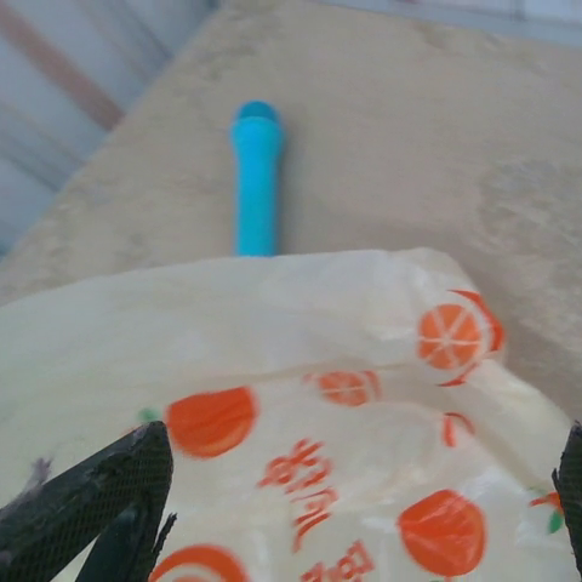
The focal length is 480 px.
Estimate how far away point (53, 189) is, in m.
0.62
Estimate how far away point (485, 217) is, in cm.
36.2
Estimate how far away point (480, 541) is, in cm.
23.3
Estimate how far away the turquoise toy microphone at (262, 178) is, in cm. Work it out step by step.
Physical span ~ 3.5 cm
Opposite edges: (237, 178), (277, 178)
Span in the image = 277 - 237 = 40 px
Distance = focal length * physical span / span in the image = 480 * 3.5 / 40 = 42.0 cm
